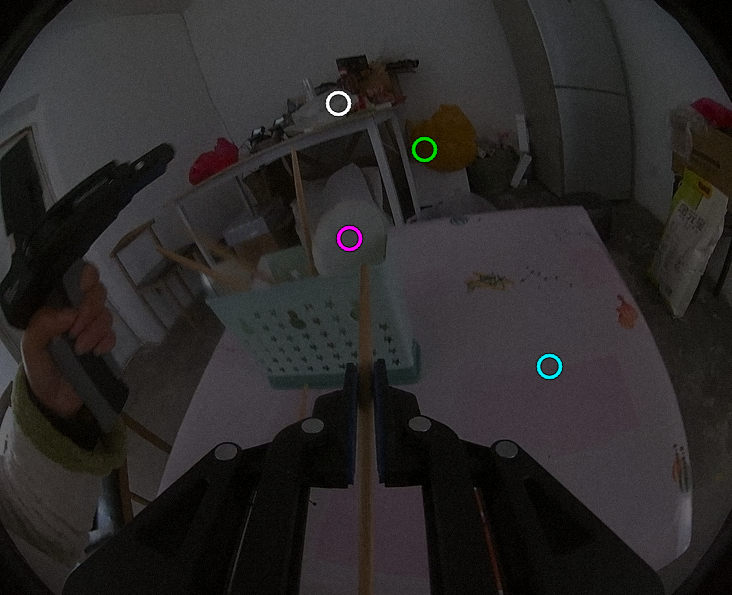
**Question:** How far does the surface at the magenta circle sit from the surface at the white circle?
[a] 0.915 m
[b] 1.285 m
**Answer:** [a] 0.915 m

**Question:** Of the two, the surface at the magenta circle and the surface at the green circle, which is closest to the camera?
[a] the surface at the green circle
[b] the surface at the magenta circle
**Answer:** [b] the surface at the magenta circle

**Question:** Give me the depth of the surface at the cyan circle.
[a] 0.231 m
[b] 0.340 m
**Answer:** [a] 0.231 m

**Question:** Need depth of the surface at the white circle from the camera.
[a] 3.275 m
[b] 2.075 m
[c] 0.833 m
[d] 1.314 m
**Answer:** [c] 0.833 m

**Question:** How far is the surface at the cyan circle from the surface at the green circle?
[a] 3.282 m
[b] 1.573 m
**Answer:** [b] 1.573 m

